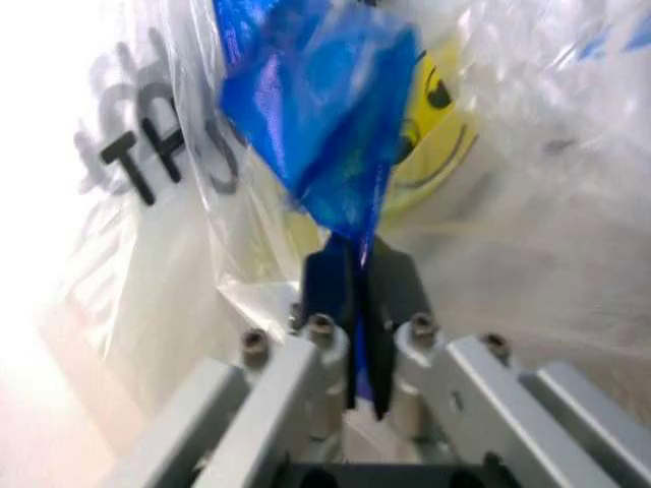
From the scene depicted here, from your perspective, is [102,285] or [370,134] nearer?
[370,134]

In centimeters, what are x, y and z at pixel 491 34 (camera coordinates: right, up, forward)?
(10.6, 10.0, 20.6)

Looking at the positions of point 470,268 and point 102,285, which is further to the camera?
point 470,268

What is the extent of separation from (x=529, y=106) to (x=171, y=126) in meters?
0.23

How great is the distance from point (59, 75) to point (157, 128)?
44mm

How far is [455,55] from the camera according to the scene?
0.20 metres

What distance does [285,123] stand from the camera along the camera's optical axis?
0.11m

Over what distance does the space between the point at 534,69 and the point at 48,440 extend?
374 millimetres

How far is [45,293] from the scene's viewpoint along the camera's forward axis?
0.17 meters

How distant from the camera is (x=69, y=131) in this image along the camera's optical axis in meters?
0.16

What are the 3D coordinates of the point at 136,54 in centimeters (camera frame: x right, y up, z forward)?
(-9.5, 7.4, 16.7)

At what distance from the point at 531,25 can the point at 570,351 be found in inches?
7.82

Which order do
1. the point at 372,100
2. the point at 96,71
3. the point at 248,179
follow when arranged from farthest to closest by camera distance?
the point at 248,179 > the point at 96,71 > the point at 372,100

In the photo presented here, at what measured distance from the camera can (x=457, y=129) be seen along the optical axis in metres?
0.21

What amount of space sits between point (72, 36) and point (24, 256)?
84 millimetres

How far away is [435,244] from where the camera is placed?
0.23 metres

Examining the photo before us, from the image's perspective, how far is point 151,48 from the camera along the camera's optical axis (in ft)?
0.56

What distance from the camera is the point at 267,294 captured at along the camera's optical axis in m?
0.21

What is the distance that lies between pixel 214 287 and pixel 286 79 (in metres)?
0.12

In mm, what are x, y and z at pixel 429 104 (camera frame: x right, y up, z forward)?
(67, 67, 206)

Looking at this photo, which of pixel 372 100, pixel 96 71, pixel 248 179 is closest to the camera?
pixel 372 100

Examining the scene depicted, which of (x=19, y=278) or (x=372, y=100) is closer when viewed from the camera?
(x=372, y=100)

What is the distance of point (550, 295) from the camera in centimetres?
26.2
